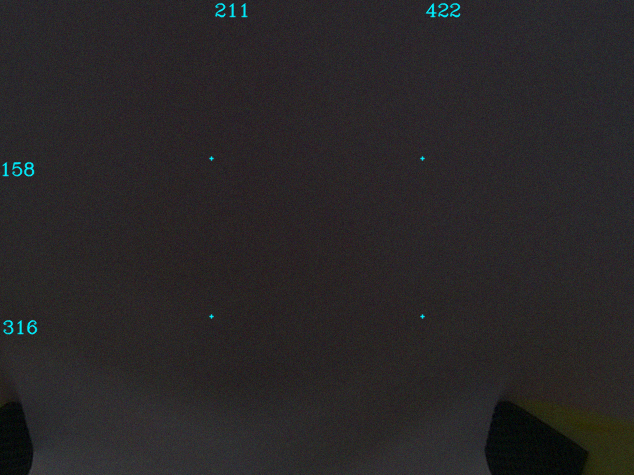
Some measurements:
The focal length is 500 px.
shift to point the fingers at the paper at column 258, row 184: Left: 0 cm and up: 5 cm.
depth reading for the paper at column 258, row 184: 7 cm.
